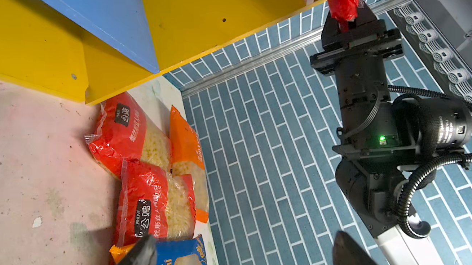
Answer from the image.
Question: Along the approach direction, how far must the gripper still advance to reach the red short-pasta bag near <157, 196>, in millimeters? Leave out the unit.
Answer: 251

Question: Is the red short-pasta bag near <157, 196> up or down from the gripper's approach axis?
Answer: down

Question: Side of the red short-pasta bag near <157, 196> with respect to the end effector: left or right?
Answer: left

